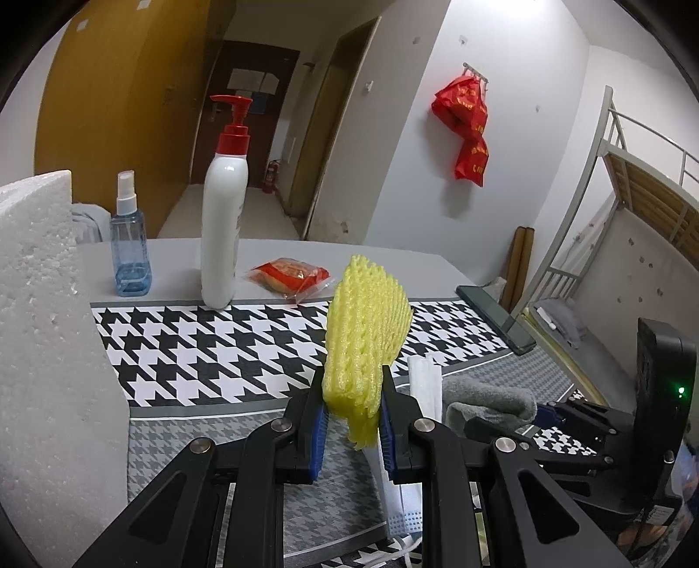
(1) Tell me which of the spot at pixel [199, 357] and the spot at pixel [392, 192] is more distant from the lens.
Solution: the spot at pixel [392, 192]
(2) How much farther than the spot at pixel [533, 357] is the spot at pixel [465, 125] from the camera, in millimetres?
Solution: 677 millimetres
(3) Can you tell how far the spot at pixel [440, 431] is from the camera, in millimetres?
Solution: 75 millimetres
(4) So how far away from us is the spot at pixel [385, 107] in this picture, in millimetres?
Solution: 1167 millimetres
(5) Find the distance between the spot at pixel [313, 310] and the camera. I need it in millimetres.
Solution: 295 millimetres
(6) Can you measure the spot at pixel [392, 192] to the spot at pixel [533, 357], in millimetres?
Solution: 1126 millimetres
